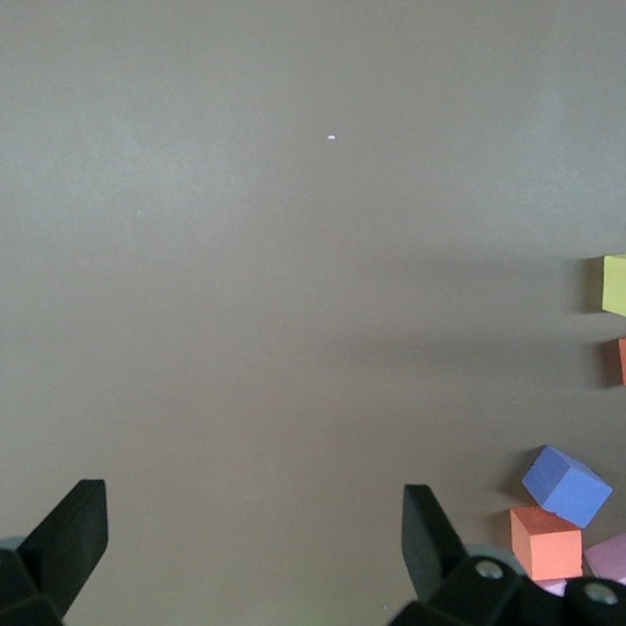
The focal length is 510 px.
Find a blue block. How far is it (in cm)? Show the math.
Position in the image: (562, 483)
Edges: (550, 511), (582, 463)
Size in pixels = √((582 - 550)² + (511 - 463)²) = 58 px
Physical size ≈ 6.7 cm
Depth = focal length · physical size / size in pixels = 510 · 6.7 / 58 = 58.9 cm
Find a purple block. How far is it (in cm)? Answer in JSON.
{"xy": [620, 560], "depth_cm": 62.2}
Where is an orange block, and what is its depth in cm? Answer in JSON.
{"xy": [545, 540], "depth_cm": 59.2}
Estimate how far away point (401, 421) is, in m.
0.627
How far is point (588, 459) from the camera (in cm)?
63.2
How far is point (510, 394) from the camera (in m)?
0.617
